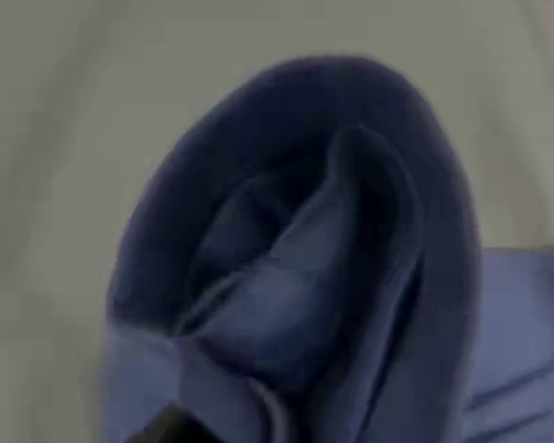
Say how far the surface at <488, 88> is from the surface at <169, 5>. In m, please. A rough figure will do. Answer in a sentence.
From the surface at <488, 88> to the surface at <169, 5> it is 0.33 m.
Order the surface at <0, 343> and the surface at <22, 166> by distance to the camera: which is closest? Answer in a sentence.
Of the surface at <22, 166> and the surface at <0, 343>, the one nearer the lens is the surface at <0, 343>.
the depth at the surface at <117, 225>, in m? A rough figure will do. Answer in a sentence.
The surface at <117, 225> appears at a camera distance of 0.19 m.
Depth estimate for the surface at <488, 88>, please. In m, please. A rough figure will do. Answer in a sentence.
As far as I can tell, the surface at <488, 88> is 0.38 m from the camera.
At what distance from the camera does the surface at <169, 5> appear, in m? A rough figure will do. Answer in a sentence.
In camera coordinates, the surface at <169, 5> has a depth of 0.24 m.
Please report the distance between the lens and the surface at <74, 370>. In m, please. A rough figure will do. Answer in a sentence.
Along the camera's viewing axis, the surface at <74, 370> is 0.16 m out.
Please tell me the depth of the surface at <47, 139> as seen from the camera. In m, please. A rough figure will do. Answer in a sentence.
Relative to the camera, the surface at <47, 139> sits at a depth of 0.18 m.
